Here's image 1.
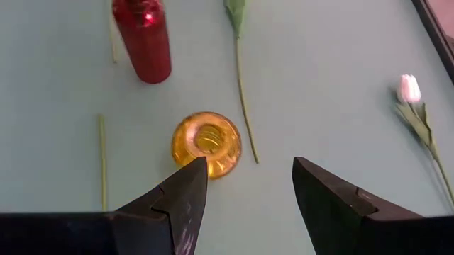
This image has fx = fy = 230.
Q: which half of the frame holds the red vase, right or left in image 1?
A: Left
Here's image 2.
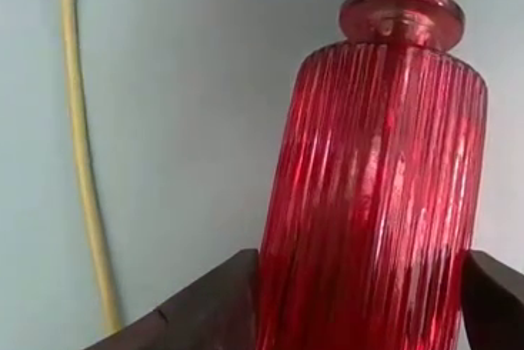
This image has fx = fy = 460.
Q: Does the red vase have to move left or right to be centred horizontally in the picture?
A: Left
